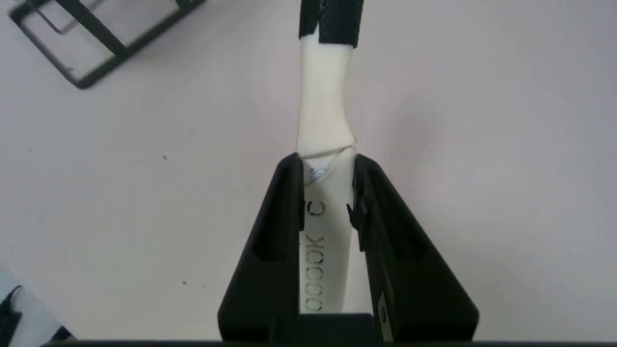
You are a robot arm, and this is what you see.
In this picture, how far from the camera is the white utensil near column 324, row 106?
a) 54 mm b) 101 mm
b
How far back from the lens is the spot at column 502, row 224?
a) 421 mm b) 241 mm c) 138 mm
b
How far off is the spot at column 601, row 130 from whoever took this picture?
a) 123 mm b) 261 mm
b
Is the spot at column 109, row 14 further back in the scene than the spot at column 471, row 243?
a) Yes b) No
a
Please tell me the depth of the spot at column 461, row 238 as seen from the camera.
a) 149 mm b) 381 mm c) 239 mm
c
